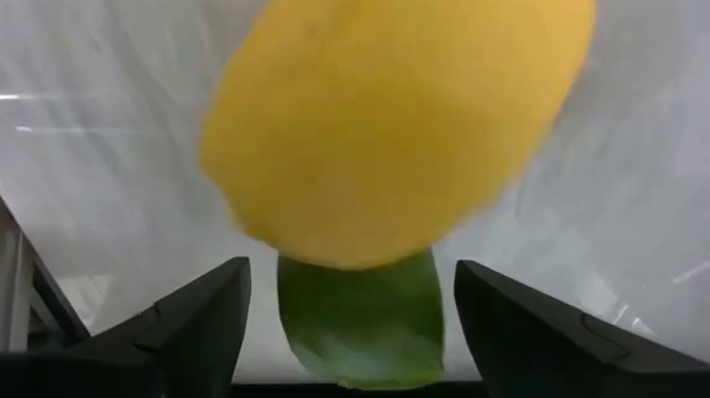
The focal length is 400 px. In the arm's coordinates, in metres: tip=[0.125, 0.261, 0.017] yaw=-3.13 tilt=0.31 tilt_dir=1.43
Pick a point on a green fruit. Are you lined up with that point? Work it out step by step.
Green fruit: at (359, 316)
Spot straight below the gripper: (358, 271)
Gap right in the image: about 0.000 m
Gap up in the image: about 0.004 m
Image right, in the arm's axes = (cos(yaw), sin(yaw)) = (cos(-3.13), sin(-3.13)) = (-1.000, -0.012)
Image up, in the arm's axes = (-sin(yaw), cos(yaw)) = (0.012, -1.000)
Move = gap right * image right + gap up * image up = 0.000 * (-1.000, -0.012) + 0.004 * (0.012, -1.000) = (0.000, -0.004) m
Target = tip + move = (0.125, 0.261) + (0.000, -0.004) = (0.125, 0.257) m
Length of the move = sqrt(0.000^2 + (-0.004)^2) = 0.004 m
Lined up (within 0.02 m)? 0.004 < 0.02, so yes
